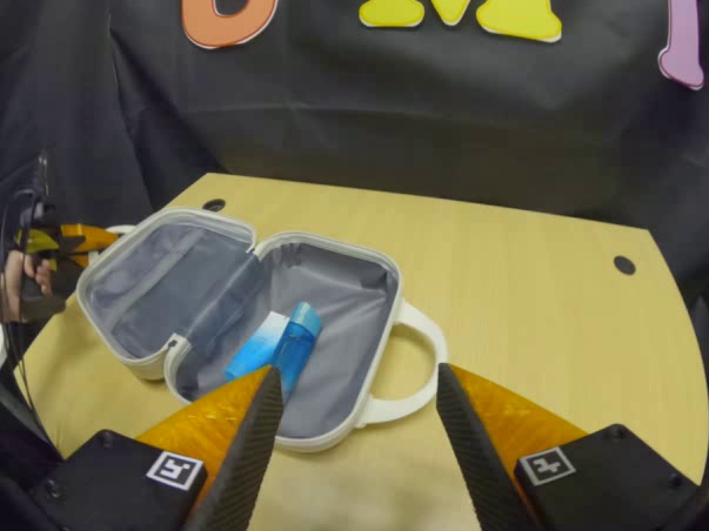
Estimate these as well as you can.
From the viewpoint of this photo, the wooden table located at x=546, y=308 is 52.5 cm away.
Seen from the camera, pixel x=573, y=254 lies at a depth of 61.5 cm.
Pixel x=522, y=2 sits 49.2 cm from the camera.
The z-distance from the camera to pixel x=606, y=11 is 43.8 cm.
